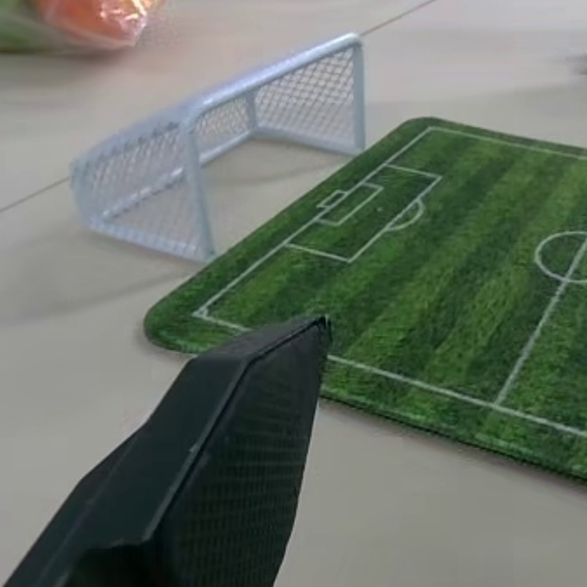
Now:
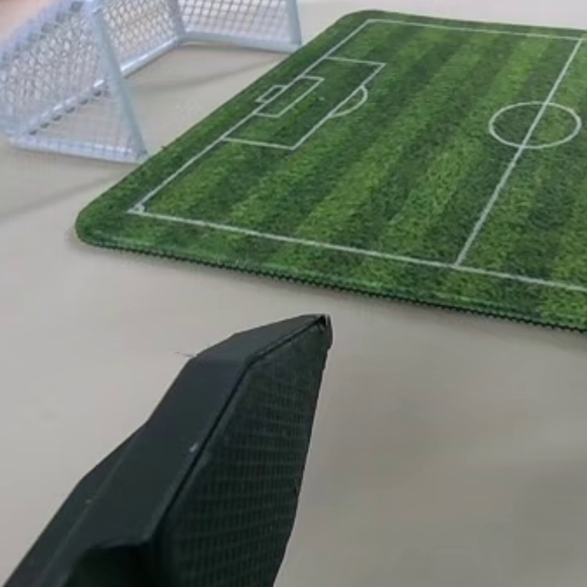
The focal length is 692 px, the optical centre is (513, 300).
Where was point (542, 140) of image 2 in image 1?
[585, 274]
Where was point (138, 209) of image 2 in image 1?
[202, 313]
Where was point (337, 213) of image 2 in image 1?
[387, 336]
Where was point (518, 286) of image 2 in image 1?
[553, 434]
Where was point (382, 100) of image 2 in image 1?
[436, 216]
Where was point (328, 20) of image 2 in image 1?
[391, 124]
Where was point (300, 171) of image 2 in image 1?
[355, 287]
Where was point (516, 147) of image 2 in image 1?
[560, 280]
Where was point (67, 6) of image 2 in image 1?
[164, 124]
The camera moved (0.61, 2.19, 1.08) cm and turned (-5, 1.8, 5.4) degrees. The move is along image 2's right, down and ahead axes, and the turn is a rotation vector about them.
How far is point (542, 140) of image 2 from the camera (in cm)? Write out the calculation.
In image 1: (585, 274)
Lens distortion: small
With the camera's turn undone = (585, 274) rotated by (5, -1.8, -5.4) degrees = (558, 208)
Disparity in y = 208 - 140 = 68 px
Pixels from centre = 208 - 300 = -92 px
Depth = (focal length * move down - pixels from centre * move ahead) / disparity = (692 * 2.19 - (-92) * 1.08) / 68 = (1515.48 - (-99.36)) / 68 = 1614.84 / 68 = 23.7 cm
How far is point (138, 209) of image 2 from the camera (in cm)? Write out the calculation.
In image 1: (202, 313)
Lens distortion: small
With the camera's turn undone = (202, 313) rotated by (5, -1.8, -5.4) degrees = (175, 283)
Disparity in y = 283 - 209 = 74 px
Pixels from centre = 283 - 300 = -17 px
Depth = (focal length * move down - pixels from centre * move ahead) / disparity = (692 * 2.19 - (-17) * 1.08) / 74 = (1515.48 - (-18.36)) / 74 = 1533.84 / 74 = 20.7 cm
